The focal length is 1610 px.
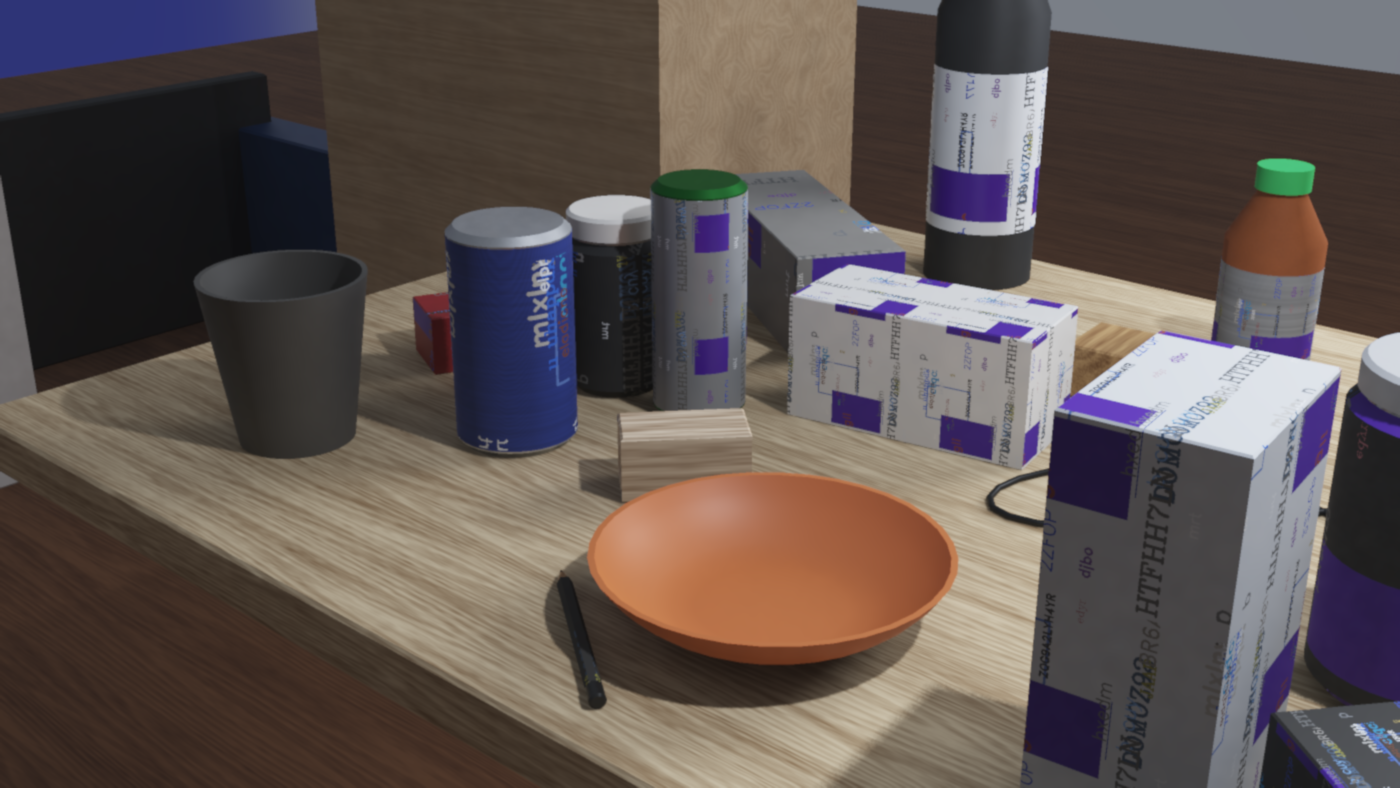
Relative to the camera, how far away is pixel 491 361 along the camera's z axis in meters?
0.83

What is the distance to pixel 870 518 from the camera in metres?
0.74

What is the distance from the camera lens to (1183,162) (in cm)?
392.6

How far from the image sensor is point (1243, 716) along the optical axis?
524 millimetres

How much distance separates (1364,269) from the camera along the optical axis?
313.7 cm

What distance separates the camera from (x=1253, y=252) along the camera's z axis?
0.89 metres

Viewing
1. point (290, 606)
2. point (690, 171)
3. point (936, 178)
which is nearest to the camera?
point (290, 606)

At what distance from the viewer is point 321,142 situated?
8.879 ft

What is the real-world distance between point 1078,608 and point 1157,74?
4739 mm

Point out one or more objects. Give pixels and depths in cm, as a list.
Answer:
- can (699, 289): 86.9 cm
- block (680, 447): 79.8 cm

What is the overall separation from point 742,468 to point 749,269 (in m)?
0.29

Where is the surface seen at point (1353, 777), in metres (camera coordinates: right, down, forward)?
(0.193, 0.113, 0.474)

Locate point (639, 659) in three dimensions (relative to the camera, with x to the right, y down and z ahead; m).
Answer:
(-0.025, 0.111, 0.671)

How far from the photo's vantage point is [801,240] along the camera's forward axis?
3.272ft

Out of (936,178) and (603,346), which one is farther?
(936,178)

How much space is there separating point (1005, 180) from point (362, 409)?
1.511ft

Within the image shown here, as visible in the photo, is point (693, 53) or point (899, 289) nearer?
point (899, 289)

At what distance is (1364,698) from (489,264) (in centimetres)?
45.0
